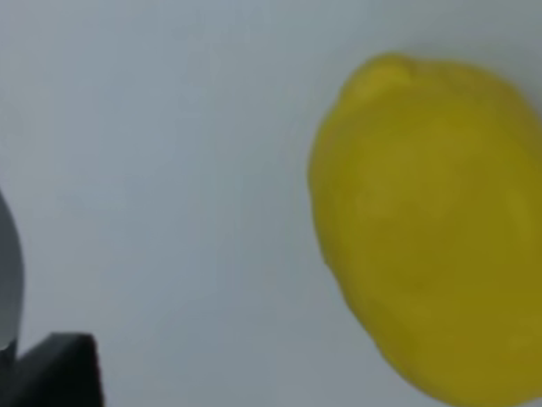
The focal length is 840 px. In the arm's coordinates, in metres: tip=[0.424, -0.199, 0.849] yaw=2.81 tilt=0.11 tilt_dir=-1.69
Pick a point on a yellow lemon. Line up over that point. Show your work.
Yellow lemon: at (463, 236)
Going straight down, the gripper lands at: (377, 212)
Offset right in the image ≈ 0.019 m
Offset up in the image ≈ -0.005 m
Image right, in the arm's axes = (cos(yaw), sin(yaw)) = (cos(2.81), sin(2.81)) = (-0.946, 0.326)
Image up, in the arm's axes = (-sin(yaw), cos(yaw)) = (-0.326, -0.946)
Move = offset right * image right + offset up * image up = 0.019 * (-0.946, 0.326) + (-0.005) * (-0.326, -0.946) = (-0.016, 0.011) m
Target = tip + move = (0.424, -0.199) + (-0.016, 0.011) = (0.408, -0.188) m
Length of the move = sqrt((-0.016)^2 + 0.011^2) = 0.019 m
Lined up already (within 0.02 m)? 0.019 < 0.02, so yes
